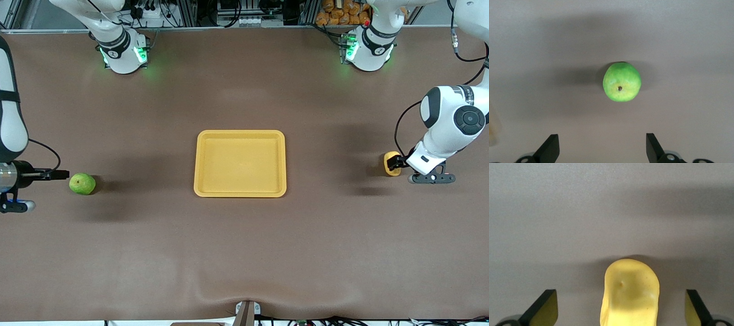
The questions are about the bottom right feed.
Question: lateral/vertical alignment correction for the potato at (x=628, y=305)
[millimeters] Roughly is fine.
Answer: right: 5 millimeters / down: 10 millimeters

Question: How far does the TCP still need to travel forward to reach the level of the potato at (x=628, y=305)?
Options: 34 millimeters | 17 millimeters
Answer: 17 millimeters

